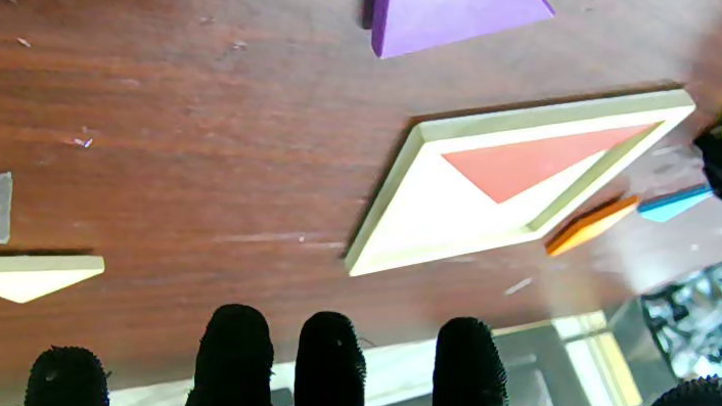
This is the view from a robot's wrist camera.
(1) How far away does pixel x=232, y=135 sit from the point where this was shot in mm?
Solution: That's 228 mm.
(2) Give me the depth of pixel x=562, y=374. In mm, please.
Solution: Roughly 997 mm from the viewpoint.
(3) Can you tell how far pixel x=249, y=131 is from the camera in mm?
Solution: About 228 mm from the camera.
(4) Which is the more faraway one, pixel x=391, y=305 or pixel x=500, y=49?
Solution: Pixel x=391, y=305 is farther.
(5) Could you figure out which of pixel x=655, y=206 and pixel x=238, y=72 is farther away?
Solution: Probably pixel x=655, y=206.
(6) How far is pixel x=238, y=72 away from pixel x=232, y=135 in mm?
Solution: They're about 37 mm apart.
